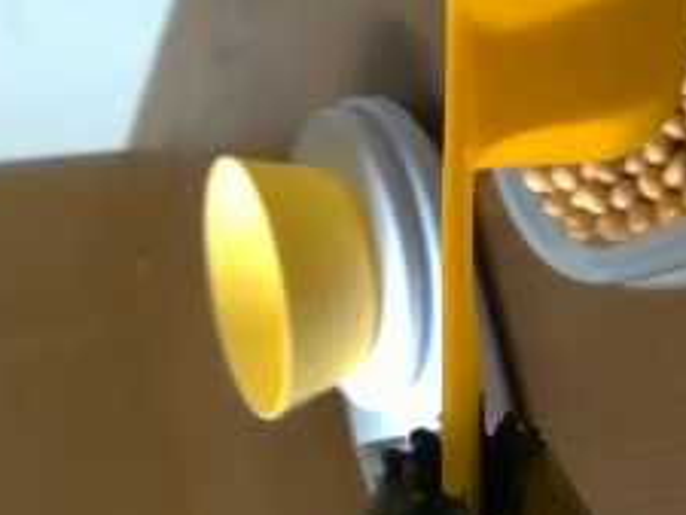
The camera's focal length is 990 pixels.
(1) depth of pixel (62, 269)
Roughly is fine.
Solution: Looks like 122 cm.
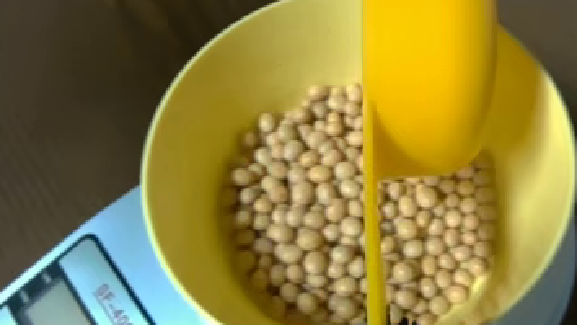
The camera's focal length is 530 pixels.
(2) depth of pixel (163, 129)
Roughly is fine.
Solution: Looks like 16 cm.
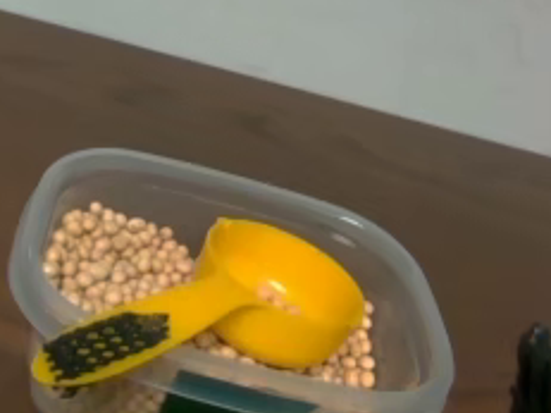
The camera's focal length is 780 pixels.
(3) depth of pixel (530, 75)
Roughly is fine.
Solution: Looks like 68 cm.
